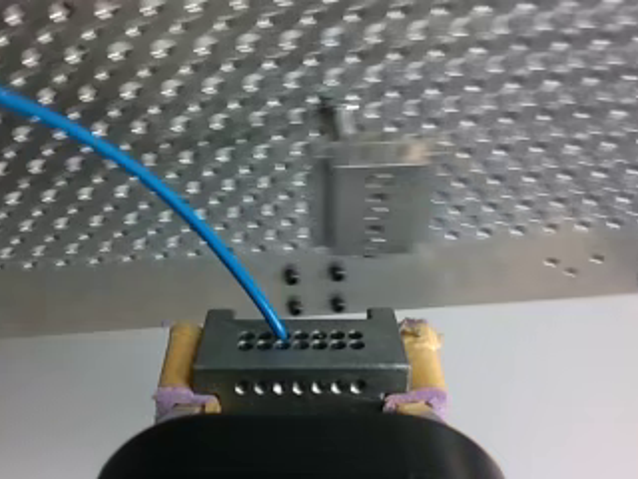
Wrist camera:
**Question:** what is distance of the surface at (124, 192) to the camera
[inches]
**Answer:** About 13.0 inches

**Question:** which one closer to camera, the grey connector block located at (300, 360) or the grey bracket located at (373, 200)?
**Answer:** The grey connector block

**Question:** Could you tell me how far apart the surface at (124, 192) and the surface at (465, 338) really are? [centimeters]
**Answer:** About 54.1 centimeters

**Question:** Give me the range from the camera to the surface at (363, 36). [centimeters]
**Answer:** About 28.2 centimeters

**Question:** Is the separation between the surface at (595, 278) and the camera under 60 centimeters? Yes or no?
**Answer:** Yes

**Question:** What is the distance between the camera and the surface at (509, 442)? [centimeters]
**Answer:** About 66.8 centimeters

